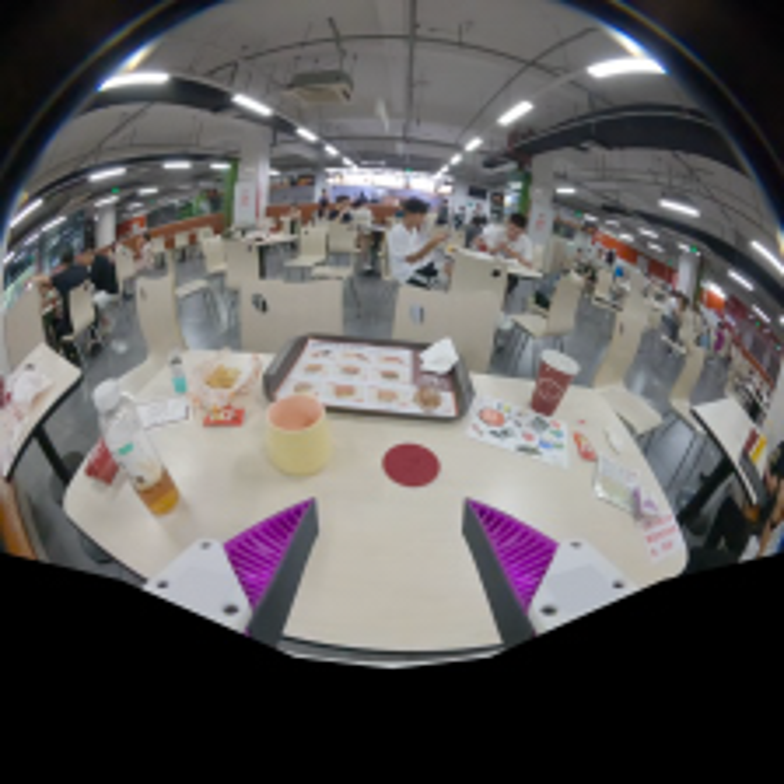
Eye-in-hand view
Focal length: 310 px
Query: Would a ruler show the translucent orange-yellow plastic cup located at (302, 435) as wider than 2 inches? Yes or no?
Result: yes
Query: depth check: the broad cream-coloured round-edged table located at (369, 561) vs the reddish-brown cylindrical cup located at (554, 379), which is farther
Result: the reddish-brown cylindrical cup
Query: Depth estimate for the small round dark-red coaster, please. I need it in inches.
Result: 18.7 inches
